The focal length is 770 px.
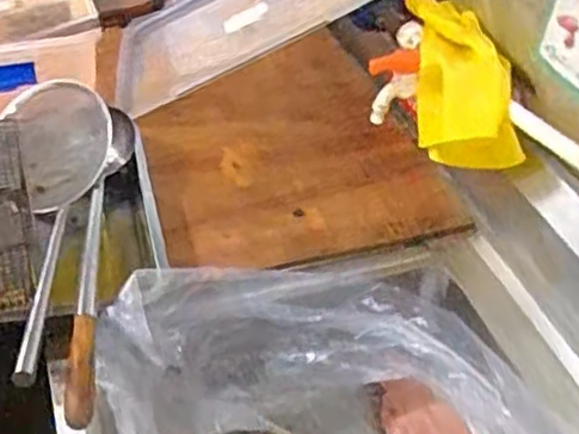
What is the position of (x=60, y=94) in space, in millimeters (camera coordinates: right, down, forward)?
(-294, -157, 984)

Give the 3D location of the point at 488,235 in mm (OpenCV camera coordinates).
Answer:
(240, 22, 943)

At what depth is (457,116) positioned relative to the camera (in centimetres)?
85.3

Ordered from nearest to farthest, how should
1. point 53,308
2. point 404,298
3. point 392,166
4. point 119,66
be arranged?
point 53,308 → point 404,298 → point 392,166 → point 119,66

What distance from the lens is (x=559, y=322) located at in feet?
3.012

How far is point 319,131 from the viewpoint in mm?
1063

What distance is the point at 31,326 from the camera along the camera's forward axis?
0.734 meters

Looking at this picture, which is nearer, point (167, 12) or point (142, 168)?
point (142, 168)

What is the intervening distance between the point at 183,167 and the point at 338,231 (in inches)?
8.90

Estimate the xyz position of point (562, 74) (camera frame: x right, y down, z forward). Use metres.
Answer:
(0.284, -0.148, 0.815)

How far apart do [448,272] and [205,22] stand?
523 mm

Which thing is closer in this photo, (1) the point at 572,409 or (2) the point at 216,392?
(1) the point at 572,409

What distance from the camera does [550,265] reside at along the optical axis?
36.64 inches

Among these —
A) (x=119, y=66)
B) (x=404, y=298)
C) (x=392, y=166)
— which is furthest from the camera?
(x=119, y=66)

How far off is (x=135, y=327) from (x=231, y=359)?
0.163 m

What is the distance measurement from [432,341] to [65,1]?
77.5 cm

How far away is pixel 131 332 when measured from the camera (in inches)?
31.41

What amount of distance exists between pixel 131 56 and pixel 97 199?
370mm

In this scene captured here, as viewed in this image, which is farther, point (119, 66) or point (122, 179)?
point (119, 66)

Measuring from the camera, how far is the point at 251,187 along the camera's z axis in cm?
98.7

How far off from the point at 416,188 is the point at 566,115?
21.7 cm

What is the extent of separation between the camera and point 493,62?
84.0 centimetres

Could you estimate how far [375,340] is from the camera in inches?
36.04
